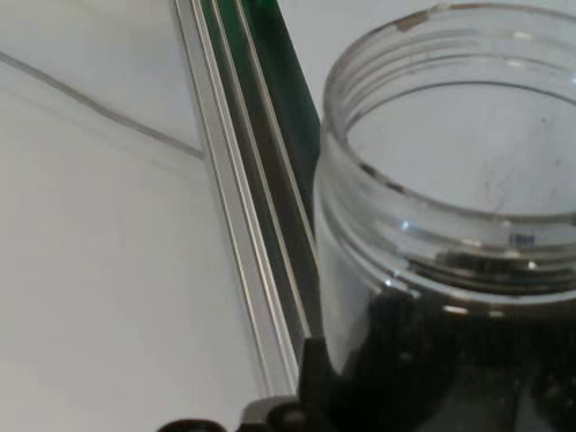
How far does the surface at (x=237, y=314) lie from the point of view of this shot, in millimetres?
705 millimetres
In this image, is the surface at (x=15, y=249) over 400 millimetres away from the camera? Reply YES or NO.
YES
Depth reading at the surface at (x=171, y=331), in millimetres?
670 millimetres
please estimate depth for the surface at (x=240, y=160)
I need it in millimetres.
706 millimetres
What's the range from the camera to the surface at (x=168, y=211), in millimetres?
749 millimetres
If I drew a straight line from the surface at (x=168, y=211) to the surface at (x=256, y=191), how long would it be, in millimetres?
105 millimetres
